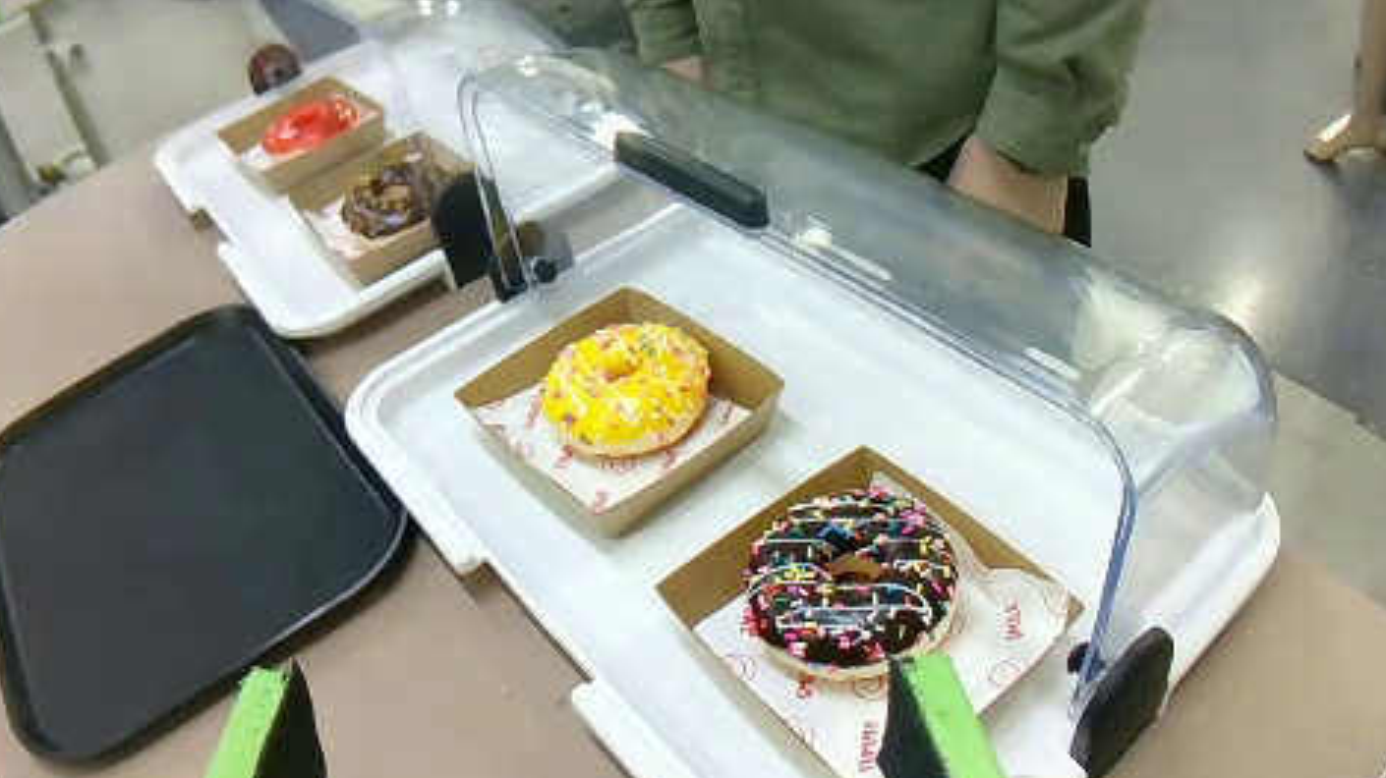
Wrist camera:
Input: Panning which way, right or left, would be sensible if you want the black tray at column 178, row 511 centred in the shot?
Output: left
Input: After rotating the image 180 degrees, is the sprinkled chocolate donut at column 853, row 576 on the left or right of the yellow donut at column 623, row 387?
Output: left
Input: In standard pixel coordinates, does the sprinkled chocolate donut at column 853, row 576 have a smaller x-coordinate than the yellow donut at column 623, row 387?
Output: no
